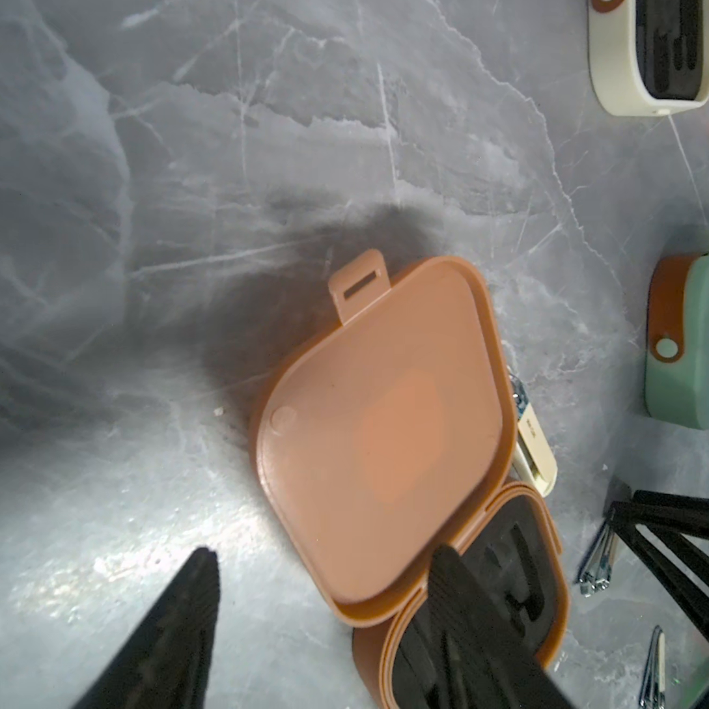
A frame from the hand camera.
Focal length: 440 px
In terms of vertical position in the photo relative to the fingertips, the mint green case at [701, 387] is further up.
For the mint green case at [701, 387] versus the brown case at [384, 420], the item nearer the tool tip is the brown case.
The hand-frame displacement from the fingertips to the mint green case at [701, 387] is 234 mm right, 71 mm down and 164 mm forward.
